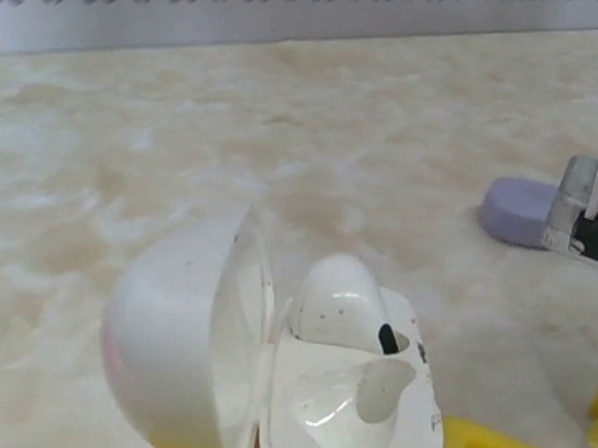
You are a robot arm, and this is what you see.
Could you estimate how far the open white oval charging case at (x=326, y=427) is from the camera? about 7.3 centimetres
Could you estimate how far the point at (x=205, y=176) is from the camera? about 38.7 centimetres
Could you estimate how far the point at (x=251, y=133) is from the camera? about 42.9 centimetres
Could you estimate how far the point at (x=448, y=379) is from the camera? about 30.0 centimetres
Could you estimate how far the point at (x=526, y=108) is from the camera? about 52.5 centimetres
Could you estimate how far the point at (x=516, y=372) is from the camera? about 30.9 centimetres
